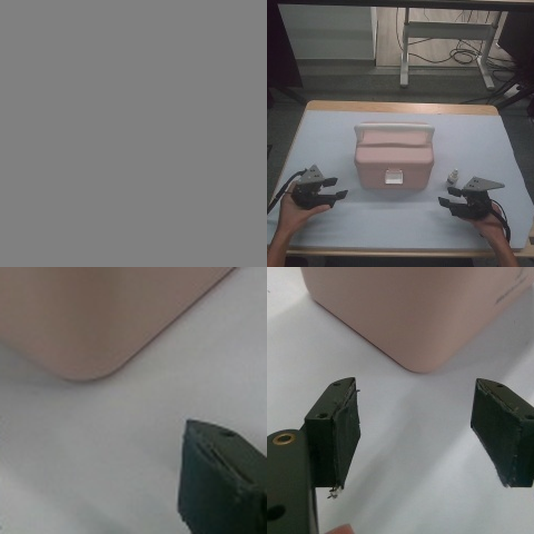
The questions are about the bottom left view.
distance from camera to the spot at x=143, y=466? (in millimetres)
155mm

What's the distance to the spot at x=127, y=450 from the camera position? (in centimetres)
15.9cm

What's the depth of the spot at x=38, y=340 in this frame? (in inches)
6.5in

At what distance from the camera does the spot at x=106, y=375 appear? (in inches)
7.2in

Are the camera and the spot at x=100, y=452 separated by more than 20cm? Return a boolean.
False

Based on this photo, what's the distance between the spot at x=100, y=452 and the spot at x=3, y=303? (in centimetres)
6.6cm

